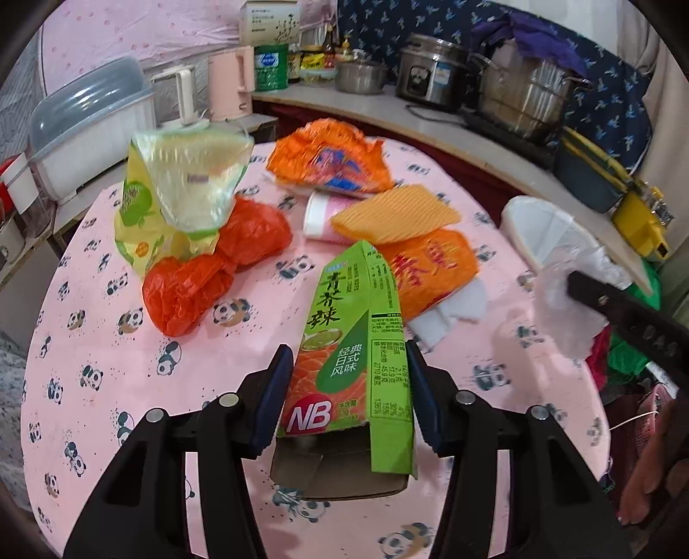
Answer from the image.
Point column 452, row 338 is at a depth of 21.5cm.
Relative to the camera, point column 151, row 212 sits at a depth of 17.7cm.
Comparing how far point column 370, row 423 and point column 263, row 463 are from the camera, the nearer is point column 370, row 423.
Between point column 470, row 95 and point column 356, row 432, the one that lies farther from the camera is point column 470, row 95.
The image puts point column 335, row 205 at a depth of 25.6cm.
